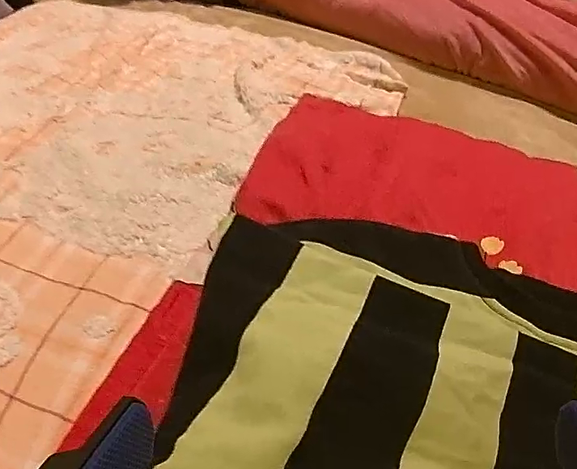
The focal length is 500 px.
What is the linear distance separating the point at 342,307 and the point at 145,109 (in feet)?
1.035

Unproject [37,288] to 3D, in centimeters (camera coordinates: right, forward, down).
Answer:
(-15.1, 27.1, 3.0)

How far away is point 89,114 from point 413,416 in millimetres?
396

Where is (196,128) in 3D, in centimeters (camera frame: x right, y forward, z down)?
(-8.4, 43.9, -9.5)

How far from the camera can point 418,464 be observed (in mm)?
182

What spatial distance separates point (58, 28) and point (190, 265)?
0.585 m

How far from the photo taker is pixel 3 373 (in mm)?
222

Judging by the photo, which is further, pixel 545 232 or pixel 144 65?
pixel 144 65

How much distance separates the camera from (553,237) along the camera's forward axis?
0.354 m

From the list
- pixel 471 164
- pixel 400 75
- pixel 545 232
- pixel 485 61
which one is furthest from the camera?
pixel 485 61

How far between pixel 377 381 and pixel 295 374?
0.036 meters

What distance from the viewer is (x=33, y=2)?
1.378 m

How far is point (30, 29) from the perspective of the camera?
26.07 inches

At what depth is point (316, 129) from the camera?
0.410 meters

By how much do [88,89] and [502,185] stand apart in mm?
422

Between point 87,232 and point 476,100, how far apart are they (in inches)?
20.63

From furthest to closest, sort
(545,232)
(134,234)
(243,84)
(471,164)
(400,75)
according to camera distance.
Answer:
1. (400,75)
2. (243,84)
3. (471,164)
4. (545,232)
5. (134,234)

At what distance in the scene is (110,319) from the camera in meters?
0.259

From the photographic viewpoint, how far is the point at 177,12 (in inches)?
30.88

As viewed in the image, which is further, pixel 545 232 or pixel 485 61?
pixel 485 61

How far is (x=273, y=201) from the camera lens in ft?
1.037

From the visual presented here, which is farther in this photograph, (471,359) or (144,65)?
(144,65)

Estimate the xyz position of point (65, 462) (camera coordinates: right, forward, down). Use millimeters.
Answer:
(-46, 85, 44)
